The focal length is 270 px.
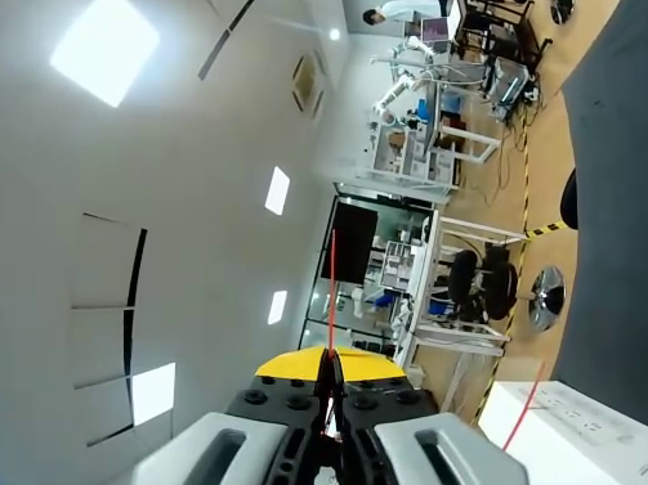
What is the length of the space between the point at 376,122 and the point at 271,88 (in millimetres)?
2315

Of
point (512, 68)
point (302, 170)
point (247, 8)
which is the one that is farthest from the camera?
point (302, 170)

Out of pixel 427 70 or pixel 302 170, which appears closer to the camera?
pixel 427 70

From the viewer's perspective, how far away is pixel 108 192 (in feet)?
4.171

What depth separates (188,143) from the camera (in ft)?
6.130

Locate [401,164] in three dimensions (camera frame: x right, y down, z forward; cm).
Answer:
(125.1, -126.9, 415.4)

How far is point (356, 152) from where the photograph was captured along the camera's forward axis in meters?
4.597

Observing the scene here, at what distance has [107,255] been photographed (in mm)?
1350

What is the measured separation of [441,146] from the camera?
4.101m

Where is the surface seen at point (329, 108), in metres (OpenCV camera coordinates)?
(0.085, -2.506, 4.661)

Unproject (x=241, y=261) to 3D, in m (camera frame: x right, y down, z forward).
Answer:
(-0.985, 0.235, 3.145)

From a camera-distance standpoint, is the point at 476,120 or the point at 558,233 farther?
the point at 476,120

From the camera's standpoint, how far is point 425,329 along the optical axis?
168.1 cm

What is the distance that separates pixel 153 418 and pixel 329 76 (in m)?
5.555

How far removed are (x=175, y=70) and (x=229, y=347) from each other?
3.182 meters

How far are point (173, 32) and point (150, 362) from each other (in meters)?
2.612

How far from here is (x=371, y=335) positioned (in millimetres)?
5390

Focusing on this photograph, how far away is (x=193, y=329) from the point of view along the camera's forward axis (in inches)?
96.68

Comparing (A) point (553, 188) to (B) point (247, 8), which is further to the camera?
(B) point (247, 8)

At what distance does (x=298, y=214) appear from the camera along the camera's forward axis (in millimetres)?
4534

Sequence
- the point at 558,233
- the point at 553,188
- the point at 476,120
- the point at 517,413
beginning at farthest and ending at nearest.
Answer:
the point at 476,120 > the point at 553,188 > the point at 558,233 > the point at 517,413

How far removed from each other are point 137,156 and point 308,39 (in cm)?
308.2

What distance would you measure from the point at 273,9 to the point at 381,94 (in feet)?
9.379
